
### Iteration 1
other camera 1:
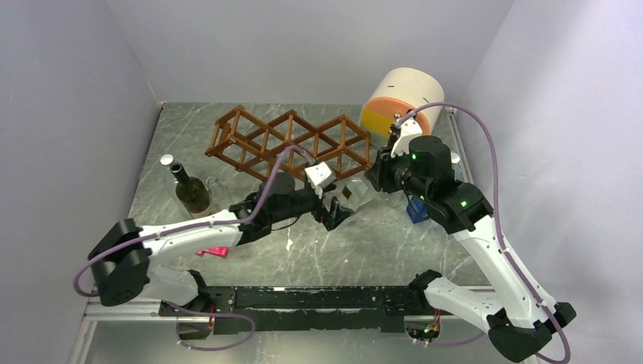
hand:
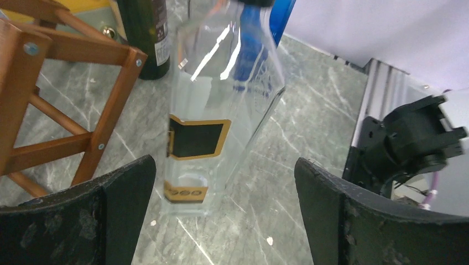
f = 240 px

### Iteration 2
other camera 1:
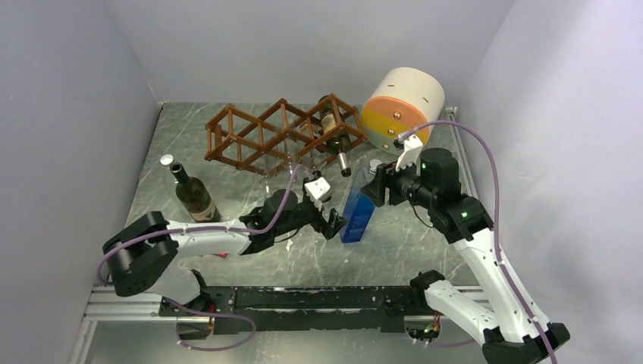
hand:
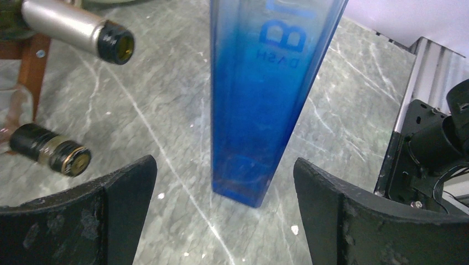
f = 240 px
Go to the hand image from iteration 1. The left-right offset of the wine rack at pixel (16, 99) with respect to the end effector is 6 in to the left.
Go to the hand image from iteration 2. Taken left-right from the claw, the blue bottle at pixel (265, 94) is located 1 in to the right.
